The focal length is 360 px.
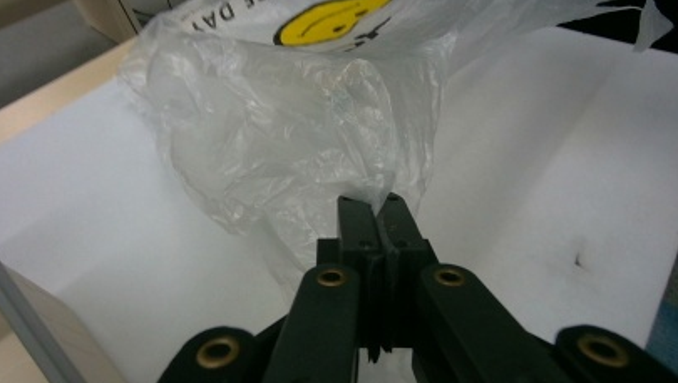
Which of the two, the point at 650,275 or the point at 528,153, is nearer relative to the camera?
the point at 650,275

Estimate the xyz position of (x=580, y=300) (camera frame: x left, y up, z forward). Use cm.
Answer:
(-14.7, -6.7, 22.0)

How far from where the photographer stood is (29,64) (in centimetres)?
172.5

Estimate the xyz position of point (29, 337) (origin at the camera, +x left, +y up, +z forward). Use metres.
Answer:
(0.121, -0.057, 0.141)

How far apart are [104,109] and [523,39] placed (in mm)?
438

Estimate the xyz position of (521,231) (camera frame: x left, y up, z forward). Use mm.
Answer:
(-126, -28, 250)

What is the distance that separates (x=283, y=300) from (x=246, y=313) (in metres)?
0.02

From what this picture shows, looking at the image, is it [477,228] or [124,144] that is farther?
[124,144]

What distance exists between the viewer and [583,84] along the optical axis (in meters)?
0.34

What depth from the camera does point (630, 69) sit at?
346 mm

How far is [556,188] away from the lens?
27.0cm

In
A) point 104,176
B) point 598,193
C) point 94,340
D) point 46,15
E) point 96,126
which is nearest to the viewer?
point 94,340

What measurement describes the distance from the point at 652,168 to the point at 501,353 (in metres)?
0.31

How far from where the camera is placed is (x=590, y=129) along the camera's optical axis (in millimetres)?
302

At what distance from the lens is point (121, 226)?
27.5cm

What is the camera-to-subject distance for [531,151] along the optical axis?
292 mm

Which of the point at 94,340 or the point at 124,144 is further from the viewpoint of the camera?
the point at 124,144

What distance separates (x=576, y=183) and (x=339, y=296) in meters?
0.27

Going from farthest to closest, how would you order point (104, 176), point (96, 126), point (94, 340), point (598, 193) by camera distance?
point (96, 126), point (104, 176), point (598, 193), point (94, 340)

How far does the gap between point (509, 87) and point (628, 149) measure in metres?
0.11

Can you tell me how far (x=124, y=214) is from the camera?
0.28m

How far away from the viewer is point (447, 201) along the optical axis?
0.27 meters

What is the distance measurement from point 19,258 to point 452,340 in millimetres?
328
